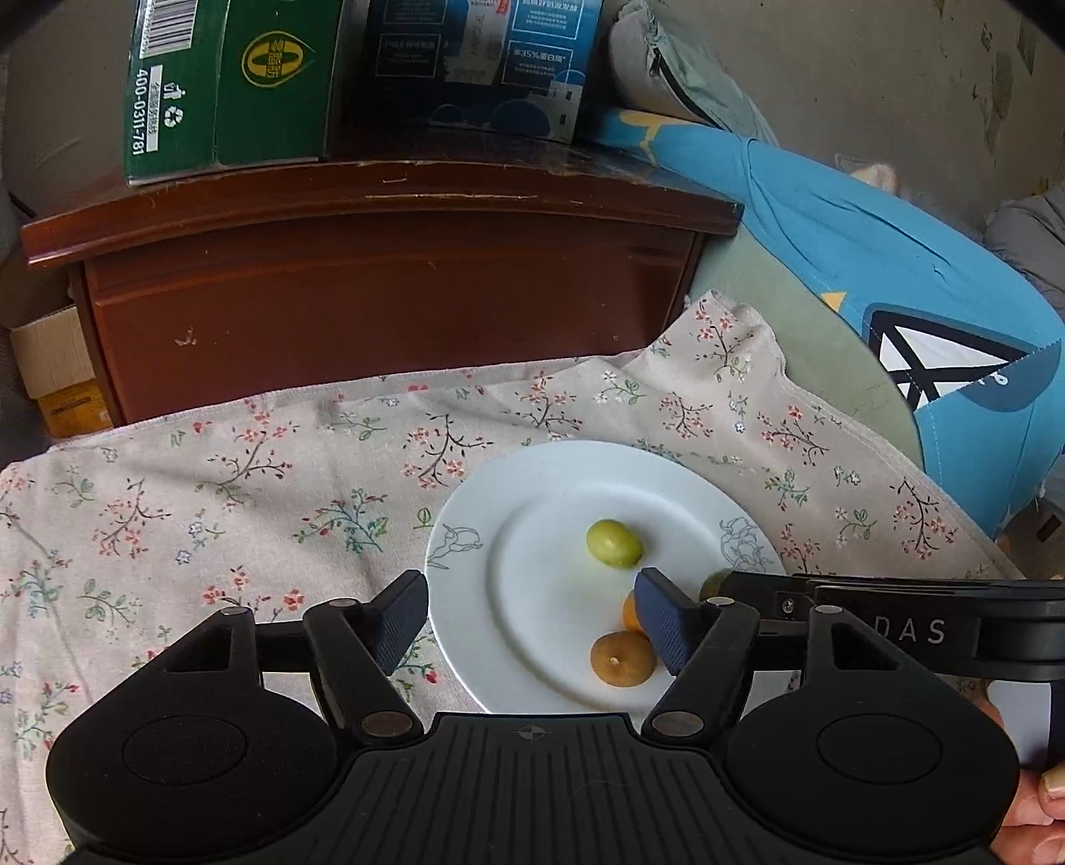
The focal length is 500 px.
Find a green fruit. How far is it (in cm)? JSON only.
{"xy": [616, 545], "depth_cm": 25.7}
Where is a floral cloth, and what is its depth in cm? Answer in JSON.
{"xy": [275, 503], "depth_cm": 24.7}
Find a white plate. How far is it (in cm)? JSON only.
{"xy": [519, 596], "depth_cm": 23.7}
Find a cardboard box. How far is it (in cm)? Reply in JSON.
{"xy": [474, 64], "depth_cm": 37.3}
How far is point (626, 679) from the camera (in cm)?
19.6
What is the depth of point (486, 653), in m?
0.203
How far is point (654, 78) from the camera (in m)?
0.351
